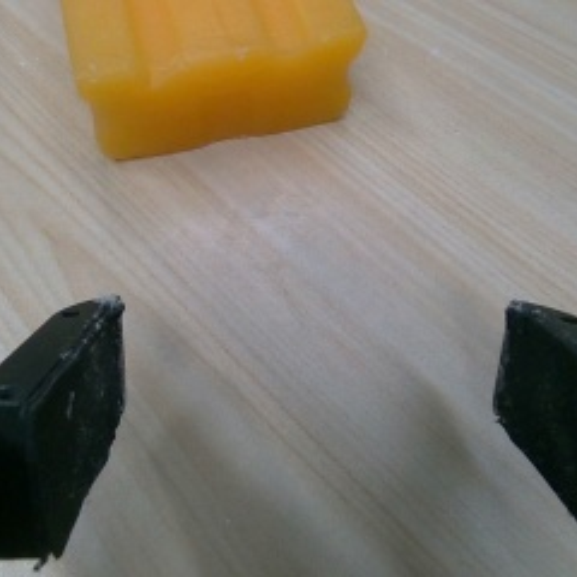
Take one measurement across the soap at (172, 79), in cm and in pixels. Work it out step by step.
Actual span ≈ 6.8 cm
Edge pixels: (75, 79), (347, 79)
Span in the image = 347 − 75 = 272 px
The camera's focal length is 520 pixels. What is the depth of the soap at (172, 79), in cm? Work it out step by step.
Distance = focal length × actual span / span in the image = 520 × 6.8 / 272 = 13.0 cm
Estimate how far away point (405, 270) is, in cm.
13.5
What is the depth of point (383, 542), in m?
0.108
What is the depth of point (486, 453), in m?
0.117
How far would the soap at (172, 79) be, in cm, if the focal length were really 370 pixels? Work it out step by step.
Distance = focal length × actual span / span in the image = 370 × 6.8 / 272 = 9.2 cm
